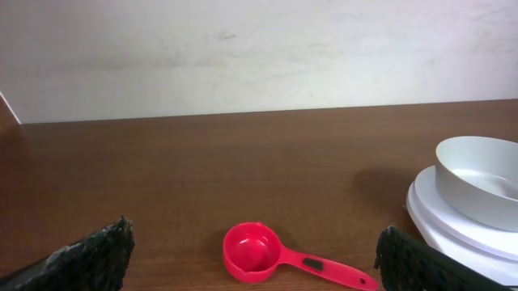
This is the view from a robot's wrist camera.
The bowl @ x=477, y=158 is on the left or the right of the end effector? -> Right.
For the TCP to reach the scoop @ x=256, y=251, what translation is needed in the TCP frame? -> Left 0.3 cm / down 15.3 cm / forward 13.2 cm.
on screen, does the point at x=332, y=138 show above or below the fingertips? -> Above.
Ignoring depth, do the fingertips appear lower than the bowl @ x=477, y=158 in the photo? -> Yes.
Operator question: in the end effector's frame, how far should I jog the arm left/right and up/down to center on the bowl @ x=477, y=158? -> Right 26.5 cm / down 8.0 cm.
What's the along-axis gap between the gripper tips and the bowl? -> 20.6 cm.
